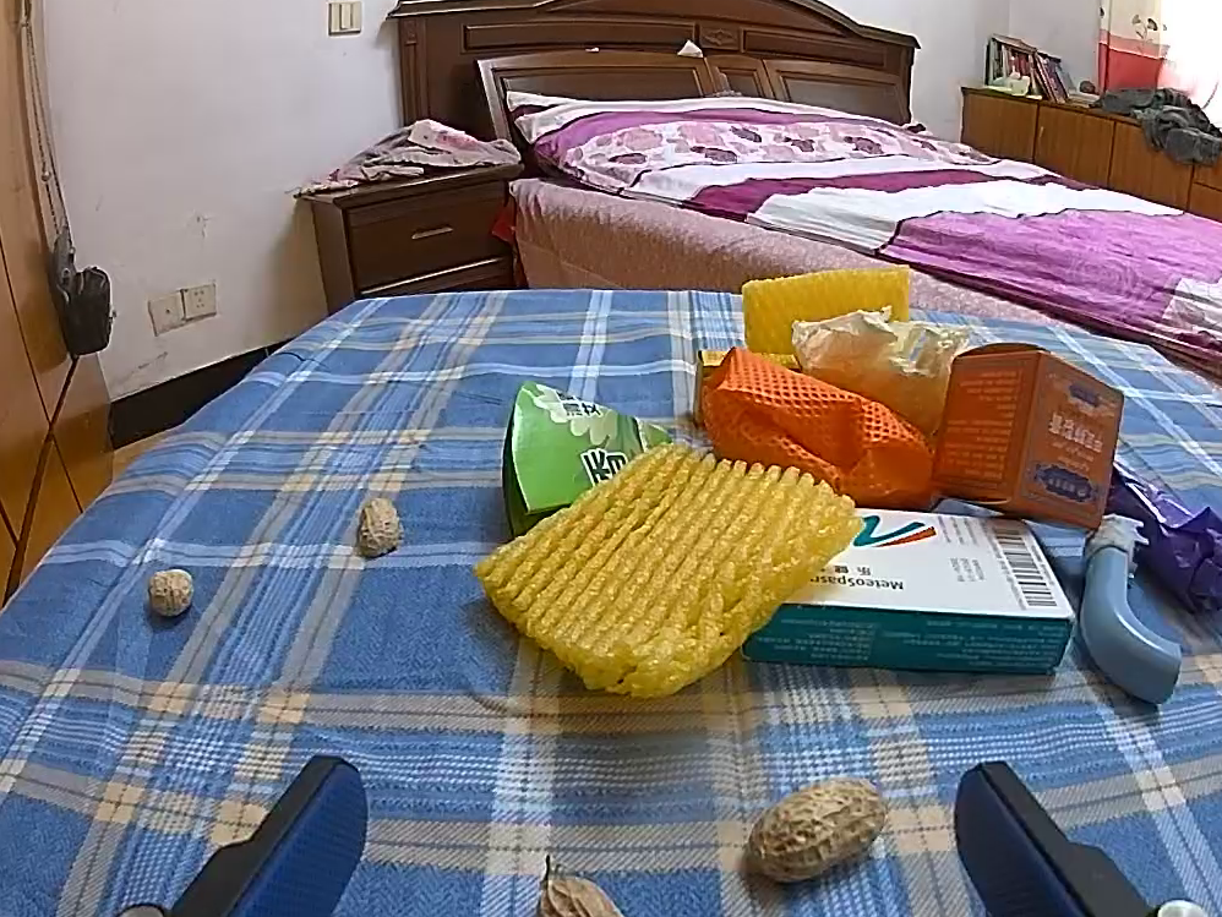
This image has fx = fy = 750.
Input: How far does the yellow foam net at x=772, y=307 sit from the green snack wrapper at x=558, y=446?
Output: 125 millimetres
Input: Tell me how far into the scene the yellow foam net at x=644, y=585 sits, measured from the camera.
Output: 179 millimetres
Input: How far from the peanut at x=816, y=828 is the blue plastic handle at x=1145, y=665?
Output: 108 millimetres
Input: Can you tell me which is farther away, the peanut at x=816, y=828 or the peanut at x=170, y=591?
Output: the peanut at x=170, y=591
